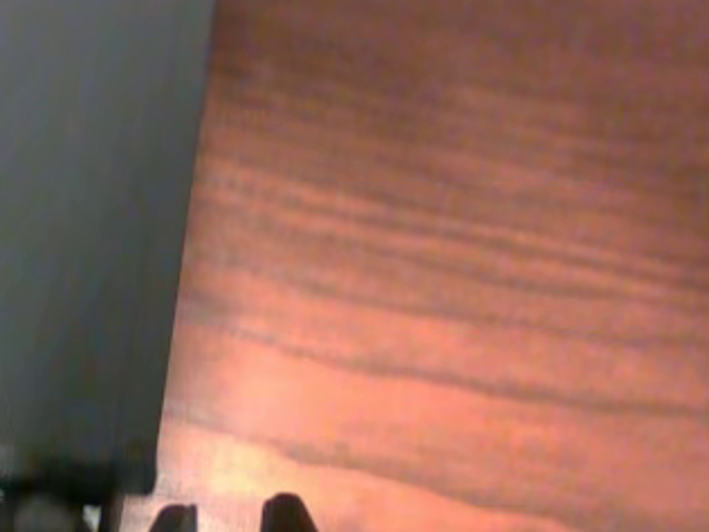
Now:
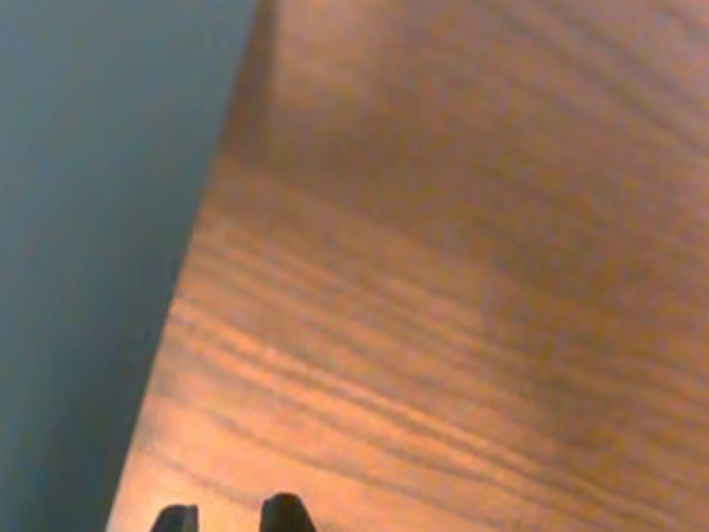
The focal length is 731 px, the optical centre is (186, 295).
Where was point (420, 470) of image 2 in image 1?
[538, 298]
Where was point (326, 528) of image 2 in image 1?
[441, 379]
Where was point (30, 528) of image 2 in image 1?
[82, 404]
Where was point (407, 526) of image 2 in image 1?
[533, 362]
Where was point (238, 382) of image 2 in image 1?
[313, 238]
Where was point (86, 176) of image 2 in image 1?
[77, 18]
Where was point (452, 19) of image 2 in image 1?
out of view
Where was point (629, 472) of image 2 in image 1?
out of view
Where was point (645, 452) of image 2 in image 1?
out of view
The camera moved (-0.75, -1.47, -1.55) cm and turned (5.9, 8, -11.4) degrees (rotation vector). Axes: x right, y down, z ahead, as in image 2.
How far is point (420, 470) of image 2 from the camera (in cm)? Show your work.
Same point in image 1: (538, 298)
Lens distortion: small
Corrected for the turn = (538, 298) rotated by (-5.9, -8, 11.4) degrees = (409, 428)
Shift in y = 428 - 470 = -42 px
Pixels from centre = 428 - 295 = 133 px
Depth = (focal length * move down - pixels from centre * move ahead) / shift = (731 * (-1.47) - 133 * (-1.55)) / (-42) = (-1074.57 - (-206.15)) / (-42) = -868.42 / (-42) = 20.7 cm
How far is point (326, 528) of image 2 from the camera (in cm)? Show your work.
Same point in image 1: (441, 379)
Lens distortion: small
Corrected for the turn = (441, 379) rotated by (-5.9, -8, 11.4) degrees = (307, 490)
Shift in y = 490 - 528 = -38 px
Pixels from centre = 490 - 295 = 195 px
Depth = (focal length * move down - pixels from centre * move ahead) / shift = (731 * (-1.47) - 195 * (-1.55)) / (-38) = (-1074.57 - (-302.25)) / (-38) = -772.32 / (-38) = 20.3 cm
